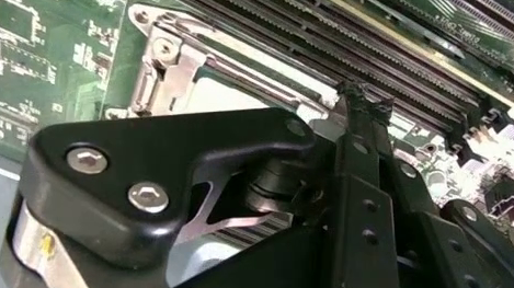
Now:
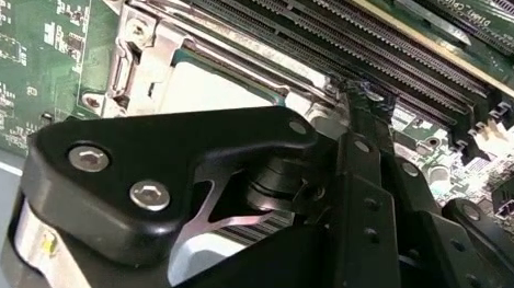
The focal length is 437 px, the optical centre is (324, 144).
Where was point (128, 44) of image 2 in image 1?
[154, 62]
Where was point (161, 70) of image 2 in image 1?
[183, 86]
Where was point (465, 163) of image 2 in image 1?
[460, 165]
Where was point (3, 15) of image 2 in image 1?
[38, 38]
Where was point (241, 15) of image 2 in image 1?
[259, 35]
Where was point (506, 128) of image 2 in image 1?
[497, 132]
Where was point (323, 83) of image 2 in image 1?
[331, 96]
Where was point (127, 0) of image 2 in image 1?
[156, 22]
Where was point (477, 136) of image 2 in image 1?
[470, 140]
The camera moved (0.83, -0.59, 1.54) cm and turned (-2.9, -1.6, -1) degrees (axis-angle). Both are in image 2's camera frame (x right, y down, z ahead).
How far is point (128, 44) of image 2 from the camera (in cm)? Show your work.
Same point in image 1: (154, 62)
Lens distortion: small
Corrected for the turn = (154, 62) rotated by (2.9, 1.6, 1) degrees = (168, 37)
Disparity in x = 168 - 128 = 40 px
Pixels from centre = 168 - 324 = -156 px
Depth = (focal length · move right - pixels from centre · move ahead) / disparity = (437 · 0.83 - (-156) · 1.54) / 40 = (362.71 - (-240.24)) / 40 = 602.95 / 40 = 15.1 cm
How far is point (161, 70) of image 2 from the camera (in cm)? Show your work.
Same point in image 1: (183, 86)
Lens distortion: small
Corrected for the turn = (183, 86) rotated by (2.9, 1.6, 1) degrees = (196, 62)
Disparity in x = 196 - 161 = 35 px
Pixels from centre = 196 - 324 = -128 px
Depth = (focal length · move right - pixels from centre · move ahead) / disparity = (437 · 0.83 - (-128) · 1.54) / 35 = (362.71 - (-197.12)) / 35 = 559.83 / 35 = 16.0 cm
